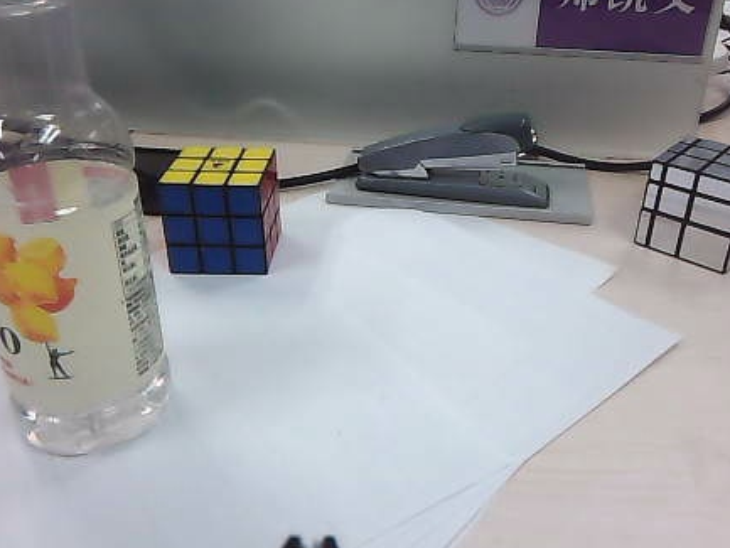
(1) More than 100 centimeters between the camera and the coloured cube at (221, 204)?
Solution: no
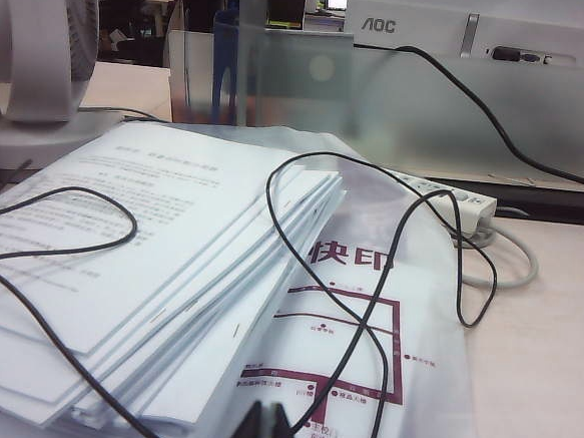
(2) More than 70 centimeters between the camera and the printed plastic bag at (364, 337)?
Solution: no
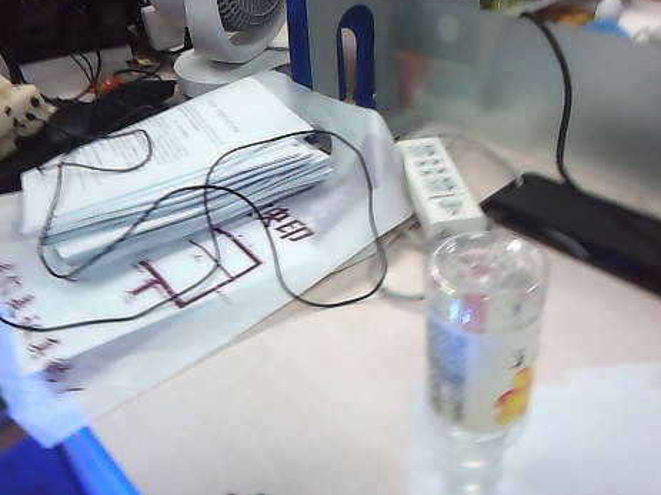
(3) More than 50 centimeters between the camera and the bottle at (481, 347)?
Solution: no
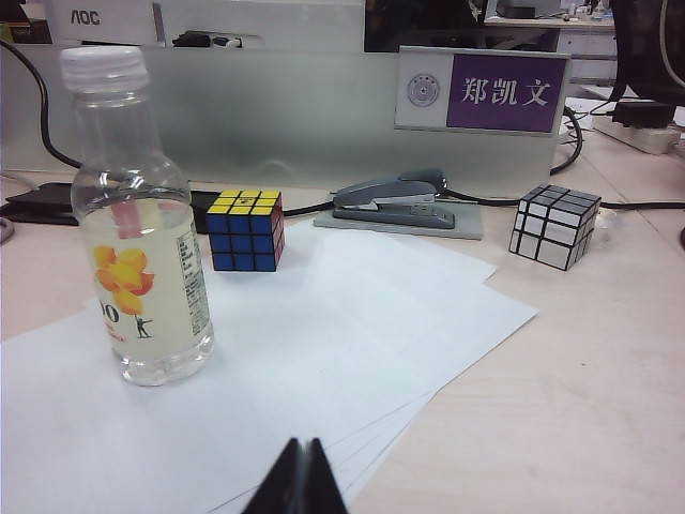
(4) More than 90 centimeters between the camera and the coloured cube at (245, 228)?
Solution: no
